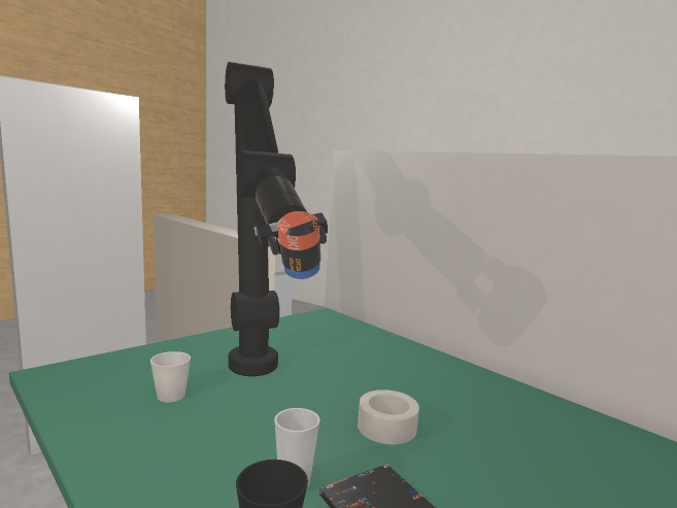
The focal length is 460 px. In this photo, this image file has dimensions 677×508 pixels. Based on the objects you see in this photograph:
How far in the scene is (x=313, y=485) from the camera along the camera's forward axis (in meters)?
0.667

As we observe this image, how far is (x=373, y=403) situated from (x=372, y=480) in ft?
0.650

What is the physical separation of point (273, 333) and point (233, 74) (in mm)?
675

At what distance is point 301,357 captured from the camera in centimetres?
113.6

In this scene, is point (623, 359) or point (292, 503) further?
point (623, 359)

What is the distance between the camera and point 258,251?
40.04 inches

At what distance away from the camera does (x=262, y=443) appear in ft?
2.509

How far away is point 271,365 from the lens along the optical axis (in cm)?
102.9

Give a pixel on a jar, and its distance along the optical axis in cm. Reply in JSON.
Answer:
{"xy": [300, 244], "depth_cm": 67.7}

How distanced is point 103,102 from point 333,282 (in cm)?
103.6

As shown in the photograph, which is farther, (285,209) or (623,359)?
(623,359)

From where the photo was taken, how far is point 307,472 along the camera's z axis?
2.131ft

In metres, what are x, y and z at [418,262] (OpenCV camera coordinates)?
(0.223, 0.024, 1.265)

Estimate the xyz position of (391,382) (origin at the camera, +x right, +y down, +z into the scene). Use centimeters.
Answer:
(11.9, 29.2, 102.3)

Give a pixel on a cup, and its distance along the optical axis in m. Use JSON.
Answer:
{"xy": [297, 441], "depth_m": 0.625}

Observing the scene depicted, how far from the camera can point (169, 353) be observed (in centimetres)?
92.3

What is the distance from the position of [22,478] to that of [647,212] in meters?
2.000

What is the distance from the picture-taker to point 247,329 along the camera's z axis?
1.014 metres

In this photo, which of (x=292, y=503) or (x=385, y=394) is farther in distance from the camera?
(x=385, y=394)
